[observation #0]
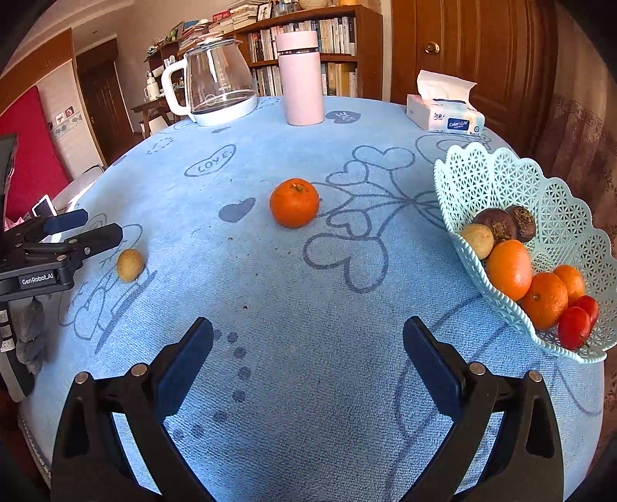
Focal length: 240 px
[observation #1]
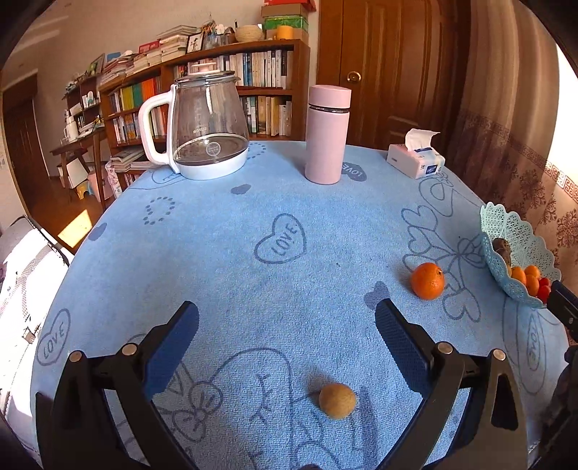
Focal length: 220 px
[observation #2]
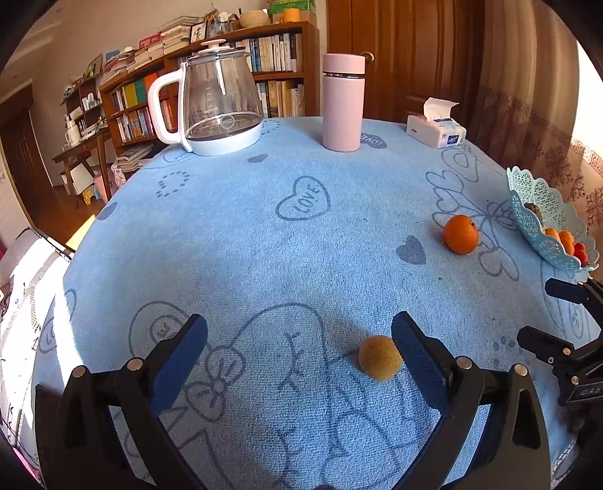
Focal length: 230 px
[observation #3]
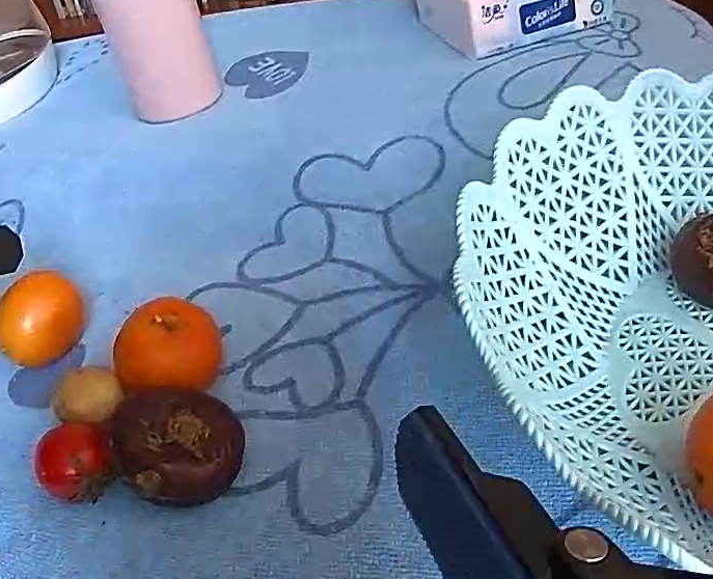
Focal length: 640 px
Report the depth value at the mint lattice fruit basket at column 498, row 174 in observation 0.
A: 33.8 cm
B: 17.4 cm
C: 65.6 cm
B
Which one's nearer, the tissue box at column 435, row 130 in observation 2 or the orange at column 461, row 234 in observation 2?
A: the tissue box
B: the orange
B
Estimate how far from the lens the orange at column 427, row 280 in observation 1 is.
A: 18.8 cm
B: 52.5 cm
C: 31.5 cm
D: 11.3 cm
A
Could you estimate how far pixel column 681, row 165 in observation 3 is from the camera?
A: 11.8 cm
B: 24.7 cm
B
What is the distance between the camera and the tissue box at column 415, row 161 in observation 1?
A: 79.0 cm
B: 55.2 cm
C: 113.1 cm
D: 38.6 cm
D
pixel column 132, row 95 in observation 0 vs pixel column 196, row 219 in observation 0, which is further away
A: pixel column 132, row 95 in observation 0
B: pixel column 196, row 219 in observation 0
A
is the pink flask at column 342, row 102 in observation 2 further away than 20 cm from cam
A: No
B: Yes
B
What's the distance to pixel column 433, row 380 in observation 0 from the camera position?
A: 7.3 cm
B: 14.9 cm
A
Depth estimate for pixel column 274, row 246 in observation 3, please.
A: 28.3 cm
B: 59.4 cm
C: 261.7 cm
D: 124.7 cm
A
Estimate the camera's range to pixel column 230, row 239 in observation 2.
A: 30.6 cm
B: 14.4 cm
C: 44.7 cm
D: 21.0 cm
D
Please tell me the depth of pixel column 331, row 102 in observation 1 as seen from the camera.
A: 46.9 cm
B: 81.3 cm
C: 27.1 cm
C
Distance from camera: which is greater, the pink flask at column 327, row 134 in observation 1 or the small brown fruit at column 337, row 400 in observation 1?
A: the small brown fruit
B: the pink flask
B
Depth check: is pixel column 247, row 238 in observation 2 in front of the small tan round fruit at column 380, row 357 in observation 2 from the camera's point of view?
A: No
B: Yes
A
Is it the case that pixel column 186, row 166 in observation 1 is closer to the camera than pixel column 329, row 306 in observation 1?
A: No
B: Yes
A
